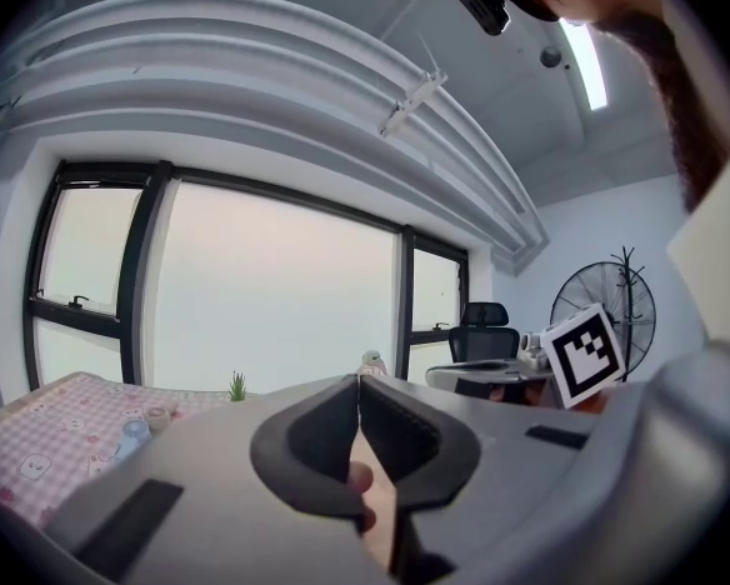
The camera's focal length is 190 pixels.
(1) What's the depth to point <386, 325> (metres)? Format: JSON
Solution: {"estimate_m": 1.417}
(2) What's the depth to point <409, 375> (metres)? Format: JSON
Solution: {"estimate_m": 1.473}
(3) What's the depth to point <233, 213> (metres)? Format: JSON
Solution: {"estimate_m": 0.886}
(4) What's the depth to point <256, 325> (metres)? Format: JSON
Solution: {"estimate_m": 0.947}
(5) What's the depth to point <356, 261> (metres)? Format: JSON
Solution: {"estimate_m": 1.302}
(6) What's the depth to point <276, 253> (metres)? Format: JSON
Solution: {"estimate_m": 1.020}
